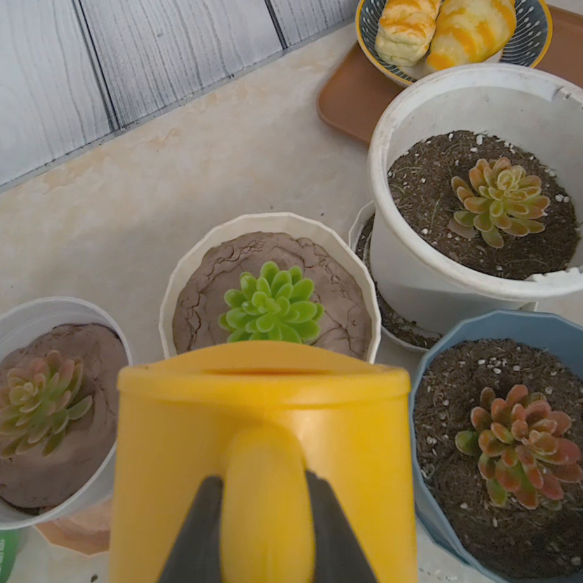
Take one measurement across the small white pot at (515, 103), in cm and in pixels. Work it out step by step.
Real size ≈ 16.4 cm
Opposite edges: (463, 66), (534, 300)
Size in pixels = √((534 - 463)² + (300 - 66)²) = 245 px
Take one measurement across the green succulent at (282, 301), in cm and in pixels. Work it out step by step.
Real size ≈ 5.8 cm
Opposite edges: (225, 301), (316, 302)
Size in pixels = √((316 - 225)² + (302 - 301)²) = 91 px
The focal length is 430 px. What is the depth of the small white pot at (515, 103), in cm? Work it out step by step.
Depth = focal length × real size / size in pixels = 430 × 16.4 / 245 = 28.8 cm
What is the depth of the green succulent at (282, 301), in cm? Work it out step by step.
Depth = focal length × real size / size in pixels = 430 × 5.8 / 91 = 27.4 cm
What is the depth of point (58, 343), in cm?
29.6
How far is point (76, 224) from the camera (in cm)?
45.7
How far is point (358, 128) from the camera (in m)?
0.462
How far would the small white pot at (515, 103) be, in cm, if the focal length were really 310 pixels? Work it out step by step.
Depth = focal length × real size / size in pixels = 310 × 16.4 / 245 = 20.8 cm
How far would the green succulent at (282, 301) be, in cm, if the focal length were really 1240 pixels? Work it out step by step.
Depth = focal length × real size / size in pixels = 1240 × 5.8 / 91 = 79.0 cm
